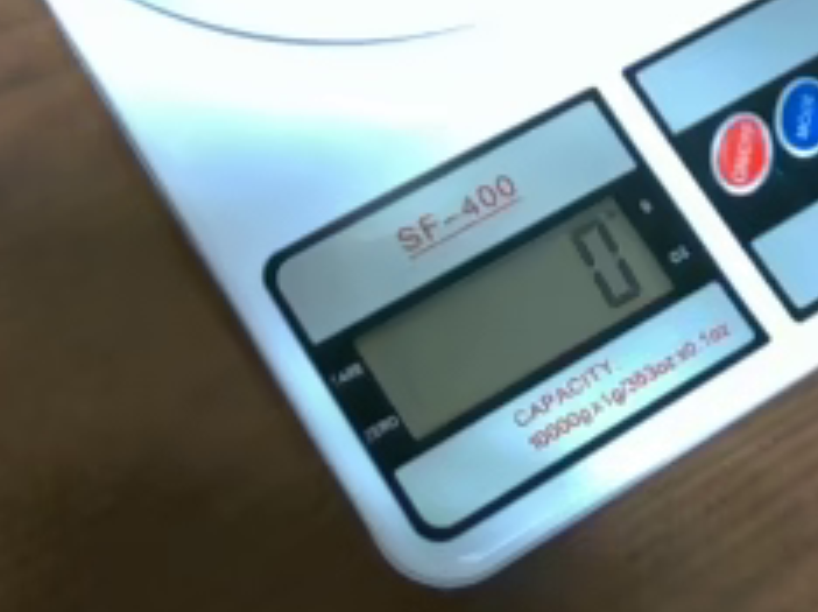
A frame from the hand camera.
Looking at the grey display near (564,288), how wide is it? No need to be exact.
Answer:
20 millimetres
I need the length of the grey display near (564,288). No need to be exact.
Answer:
51 millimetres
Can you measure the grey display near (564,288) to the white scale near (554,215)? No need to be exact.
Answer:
13 millimetres
